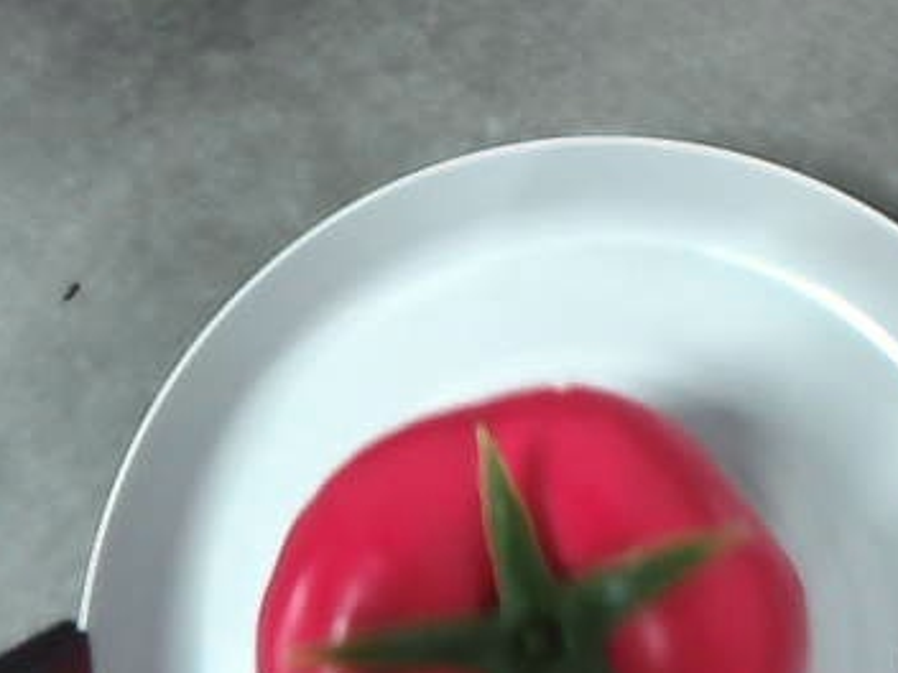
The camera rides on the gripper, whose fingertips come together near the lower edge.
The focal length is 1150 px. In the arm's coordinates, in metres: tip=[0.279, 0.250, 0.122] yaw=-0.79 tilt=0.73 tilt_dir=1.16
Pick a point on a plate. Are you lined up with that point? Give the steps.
Plate: at (889, 434)
Going straight down, the gripper lands at: (576, 670)
Offset right in the image ≈ 0.043 m
Offset up in the image ≈ 0.043 m
Image right, in the arm's axes = (cos(yaw), sin(yaw)) = (cos(-0.79), sin(-0.79)) = (0.704, -0.710)
Image up, in the arm's axes = (-sin(yaw), cos(yaw)) = (0.710, 0.704)
Move = offset right · image right + offset up · image up = 0.043 · (0.704, -0.710) + 0.043 · (0.710, 0.704) = (0.061, 0.000) m
Goal = tip + move = (0.279, 0.250) + (0.061, 0.000) = (0.340, 0.250) m
Length of the move = √(0.061² + 0.000²) = 0.061 m
Lined up (within 0.02 m)? 0.061 ≥ 0.02, so no
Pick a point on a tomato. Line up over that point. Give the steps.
Tomato: at (531, 651)
Going straight down, the gripper lands at: (576, 670)
Offset right in the image ≈ -0.006 m
Offset up in the image ≈ 0.003 m
Image right, in the arm's axes = (cos(yaw), sin(yaw)) = (cos(-0.79), sin(-0.79)) = (0.704, -0.710)
Image up, in the arm's axes = (-sin(yaw), cos(yaw)) = (0.710, 0.704)
Move = offset right · image right + offset up · image up = -0.006 · (0.704, -0.710) + 0.003 · (0.710, 0.704) = (-0.002, 0.006) m
Goal = tip + move = (0.279, 0.250) + (-0.002, 0.006) = (0.277, 0.256) m
Length of the move = √((-0.002)² + 0.006²) = 0.006 m
Lined up already (within 0.02 m)? 0.006 < 0.02, so yes
